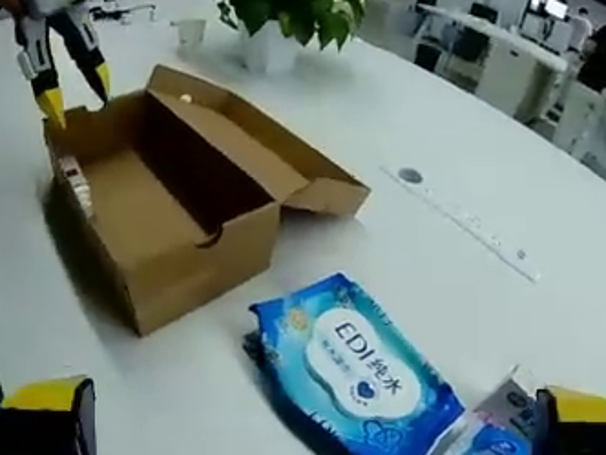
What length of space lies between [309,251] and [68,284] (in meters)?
0.263

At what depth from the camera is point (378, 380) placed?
11.29 inches

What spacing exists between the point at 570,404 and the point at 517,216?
1.851 ft

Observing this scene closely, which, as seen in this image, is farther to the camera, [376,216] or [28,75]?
[376,216]

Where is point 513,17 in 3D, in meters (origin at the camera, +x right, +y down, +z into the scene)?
(2.911, -2.872, 4.168)

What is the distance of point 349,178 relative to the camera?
0.478 metres

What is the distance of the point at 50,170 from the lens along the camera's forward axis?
44.9cm

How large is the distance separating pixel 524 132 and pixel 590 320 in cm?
63.9

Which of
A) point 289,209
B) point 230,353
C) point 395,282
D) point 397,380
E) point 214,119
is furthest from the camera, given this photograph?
point 214,119

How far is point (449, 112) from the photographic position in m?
0.854

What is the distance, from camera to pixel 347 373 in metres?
0.287

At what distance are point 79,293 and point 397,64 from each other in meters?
1.067

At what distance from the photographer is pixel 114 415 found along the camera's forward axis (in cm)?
25.4

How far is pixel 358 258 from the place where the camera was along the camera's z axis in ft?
1.432

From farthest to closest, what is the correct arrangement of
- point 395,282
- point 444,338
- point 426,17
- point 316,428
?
point 426,17
point 395,282
point 444,338
point 316,428

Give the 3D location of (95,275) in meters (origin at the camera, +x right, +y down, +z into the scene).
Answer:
(-0.209, 0.050, 0.348)

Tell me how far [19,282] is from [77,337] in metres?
0.101

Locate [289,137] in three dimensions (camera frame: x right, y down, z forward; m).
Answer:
(-0.019, -0.124, 0.524)

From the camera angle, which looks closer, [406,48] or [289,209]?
[289,209]

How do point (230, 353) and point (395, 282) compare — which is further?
point (395, 282)

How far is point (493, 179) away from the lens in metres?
0.641

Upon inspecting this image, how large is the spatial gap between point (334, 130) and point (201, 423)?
0.524 metres

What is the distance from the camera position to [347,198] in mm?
420
